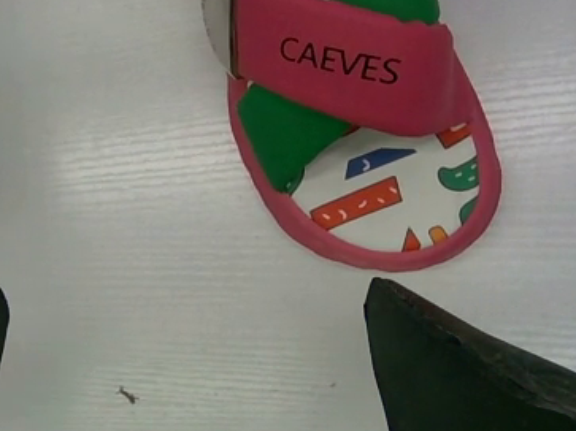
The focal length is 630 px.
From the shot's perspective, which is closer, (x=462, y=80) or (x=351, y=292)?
(x=462, y=80)

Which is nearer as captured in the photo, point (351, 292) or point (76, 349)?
point (351, 292)

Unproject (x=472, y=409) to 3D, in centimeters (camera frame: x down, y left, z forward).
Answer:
(2.8, -2.7, 9.5)

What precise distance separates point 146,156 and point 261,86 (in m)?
0.100

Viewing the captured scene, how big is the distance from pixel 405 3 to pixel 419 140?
6.8cm

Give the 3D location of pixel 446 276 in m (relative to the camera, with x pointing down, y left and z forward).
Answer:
(0.030, -0.076, 0.317)

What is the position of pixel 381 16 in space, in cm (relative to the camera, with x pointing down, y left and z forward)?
(-7.1, -3.3, 22.9)

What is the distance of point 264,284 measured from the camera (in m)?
0.331

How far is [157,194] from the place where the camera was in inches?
13.37

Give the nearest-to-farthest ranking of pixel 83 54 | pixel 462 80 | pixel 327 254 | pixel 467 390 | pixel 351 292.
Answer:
pixel 467 390, pixel 462 80, pixel 327 254, pixel 351 292, pixel 83 54

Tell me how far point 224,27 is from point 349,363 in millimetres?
176

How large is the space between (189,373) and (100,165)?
126 millimetres

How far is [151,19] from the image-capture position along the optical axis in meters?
0.339

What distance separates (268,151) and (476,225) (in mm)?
96

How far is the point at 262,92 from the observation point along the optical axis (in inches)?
10.60

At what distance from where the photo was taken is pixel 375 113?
0.794 feet

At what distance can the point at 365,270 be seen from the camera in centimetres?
32.2

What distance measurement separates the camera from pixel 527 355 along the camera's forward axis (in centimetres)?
10.2

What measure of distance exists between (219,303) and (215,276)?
0.048 feet

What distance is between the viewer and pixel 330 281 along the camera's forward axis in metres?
0.325

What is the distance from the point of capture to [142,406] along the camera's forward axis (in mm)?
343

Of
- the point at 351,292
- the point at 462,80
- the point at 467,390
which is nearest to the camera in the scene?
the point at 467,390
